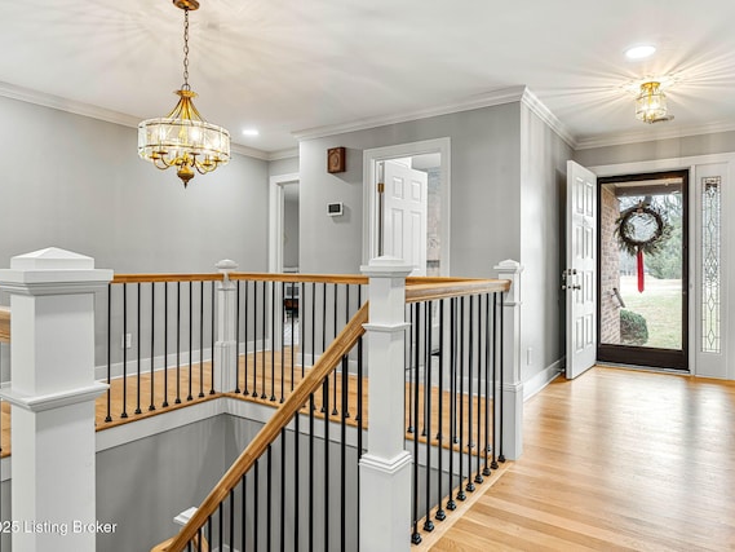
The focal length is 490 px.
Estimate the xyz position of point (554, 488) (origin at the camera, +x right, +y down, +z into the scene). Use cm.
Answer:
(95, 107, 245)

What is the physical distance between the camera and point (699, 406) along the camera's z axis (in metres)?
3.80

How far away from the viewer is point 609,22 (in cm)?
272

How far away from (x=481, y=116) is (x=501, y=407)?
240 centimetres

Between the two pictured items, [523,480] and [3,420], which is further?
[3,420]

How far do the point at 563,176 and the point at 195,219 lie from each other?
3845mm

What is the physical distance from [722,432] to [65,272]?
3891 millimetres

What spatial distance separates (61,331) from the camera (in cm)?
84

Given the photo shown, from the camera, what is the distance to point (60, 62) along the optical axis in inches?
135

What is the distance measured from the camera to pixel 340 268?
191 inches

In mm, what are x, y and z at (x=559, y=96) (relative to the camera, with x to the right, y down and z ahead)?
(1551, -1445, 3899)

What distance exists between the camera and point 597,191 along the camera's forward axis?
5.30 meters

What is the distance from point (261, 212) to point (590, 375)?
414cm

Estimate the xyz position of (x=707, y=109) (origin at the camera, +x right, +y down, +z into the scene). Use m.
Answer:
(2.95, -1.45, 4.16)

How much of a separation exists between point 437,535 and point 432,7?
8.47ft

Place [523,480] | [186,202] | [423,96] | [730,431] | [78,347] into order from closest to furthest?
[78,347]
[523,480]
[730,431]
[423,96]
[186,202]

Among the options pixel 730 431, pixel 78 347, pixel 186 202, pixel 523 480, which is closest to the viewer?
pixel 78 347

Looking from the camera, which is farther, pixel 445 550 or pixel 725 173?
pixel 725 173

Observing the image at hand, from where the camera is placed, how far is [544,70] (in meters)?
3.39

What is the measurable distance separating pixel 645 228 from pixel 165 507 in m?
5.42

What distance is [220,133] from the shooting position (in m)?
3.02

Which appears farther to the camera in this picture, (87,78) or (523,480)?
(87,78)

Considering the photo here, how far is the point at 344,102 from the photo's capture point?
4.15m
